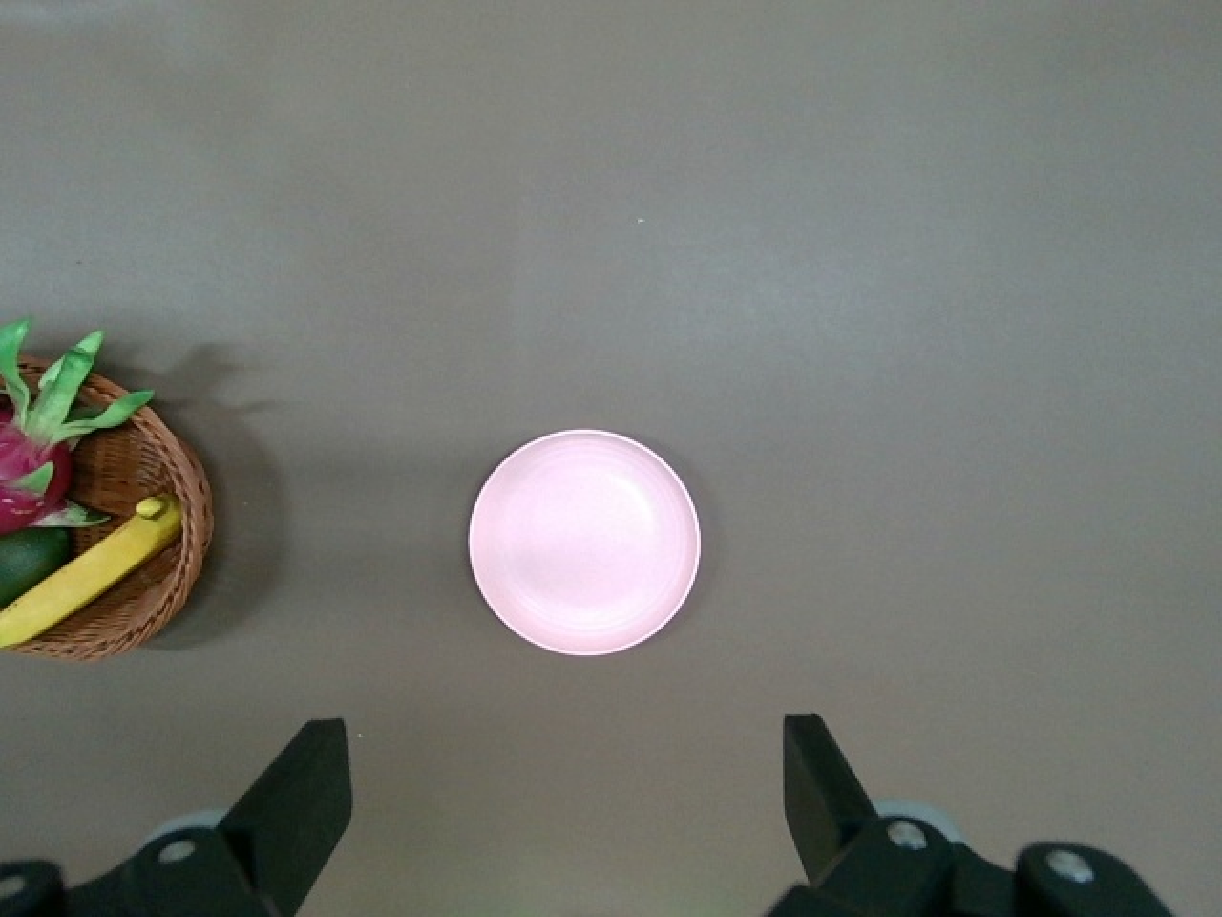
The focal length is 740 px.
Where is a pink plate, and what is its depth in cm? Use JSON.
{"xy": [583, 520], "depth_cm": 64.2}
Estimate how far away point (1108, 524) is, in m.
0.643
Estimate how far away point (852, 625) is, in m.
0.660
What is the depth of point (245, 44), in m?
0.606
